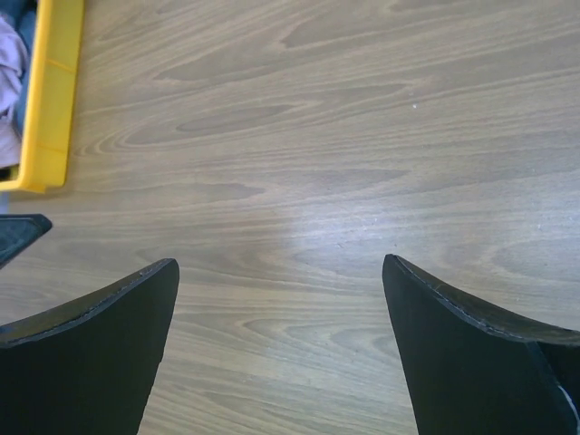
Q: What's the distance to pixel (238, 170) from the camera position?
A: about 36.6 cm
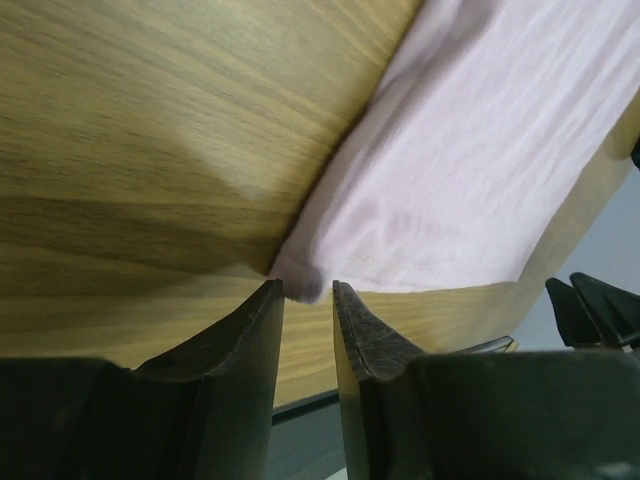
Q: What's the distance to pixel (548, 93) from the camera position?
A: about 25.9 cm
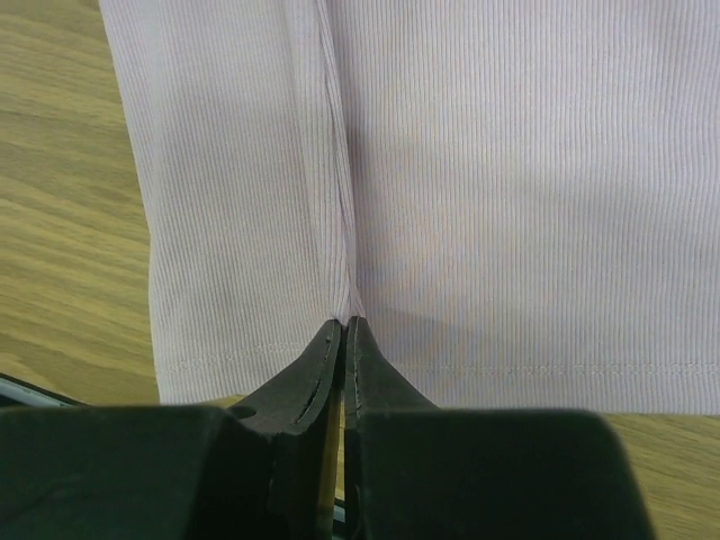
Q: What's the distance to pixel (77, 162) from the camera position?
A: about 18.6 cm
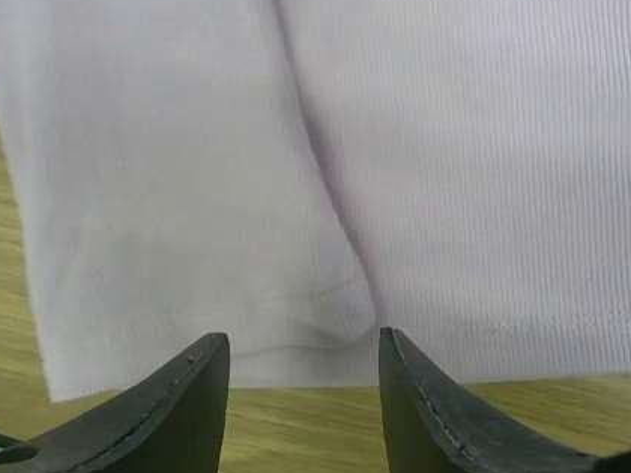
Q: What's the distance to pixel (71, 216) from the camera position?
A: about 20.1 cm
